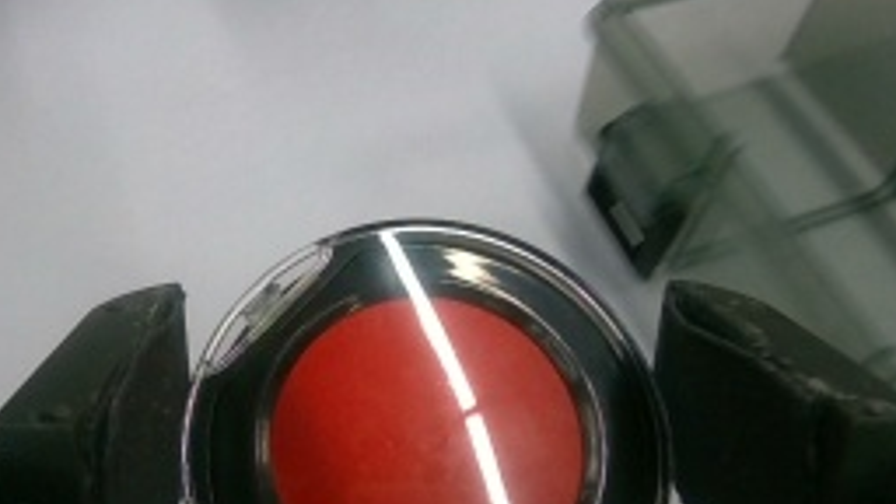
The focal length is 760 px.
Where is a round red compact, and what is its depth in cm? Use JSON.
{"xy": [425, 449], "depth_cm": 8.5}
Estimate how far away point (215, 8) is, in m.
0.228
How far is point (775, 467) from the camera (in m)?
0.077
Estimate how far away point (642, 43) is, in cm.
15.6
